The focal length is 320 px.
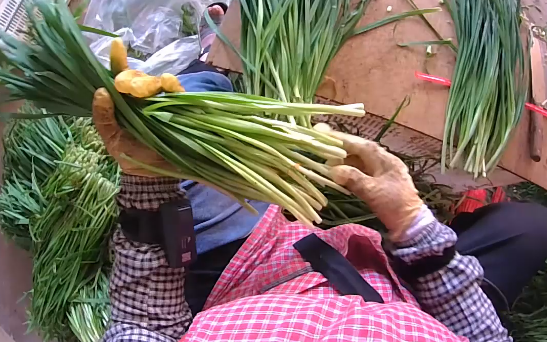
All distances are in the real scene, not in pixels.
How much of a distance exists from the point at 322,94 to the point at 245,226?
9.11 inches

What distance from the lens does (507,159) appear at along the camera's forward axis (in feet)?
1.504

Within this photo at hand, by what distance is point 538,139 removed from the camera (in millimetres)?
432

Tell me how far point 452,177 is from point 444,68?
36.7 cm

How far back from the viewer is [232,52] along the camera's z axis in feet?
1.599

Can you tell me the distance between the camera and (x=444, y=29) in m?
0.473

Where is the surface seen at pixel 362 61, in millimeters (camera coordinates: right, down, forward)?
(143, -179, 475)

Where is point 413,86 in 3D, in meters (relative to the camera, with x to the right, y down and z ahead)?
(0.230, -0.141, 0.469)

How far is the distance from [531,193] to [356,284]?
36.12 inches

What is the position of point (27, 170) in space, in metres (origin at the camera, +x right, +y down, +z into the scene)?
(-0.710, -0.005, 0.702)

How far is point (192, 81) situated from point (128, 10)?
0.755 m

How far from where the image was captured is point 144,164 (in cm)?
29.2

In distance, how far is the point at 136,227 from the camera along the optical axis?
0.316 metres

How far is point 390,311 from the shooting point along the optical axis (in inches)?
8.94

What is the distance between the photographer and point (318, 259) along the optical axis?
1.142 ft

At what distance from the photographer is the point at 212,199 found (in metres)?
0.417

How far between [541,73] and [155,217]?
748 millimetres

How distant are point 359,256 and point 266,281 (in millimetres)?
122
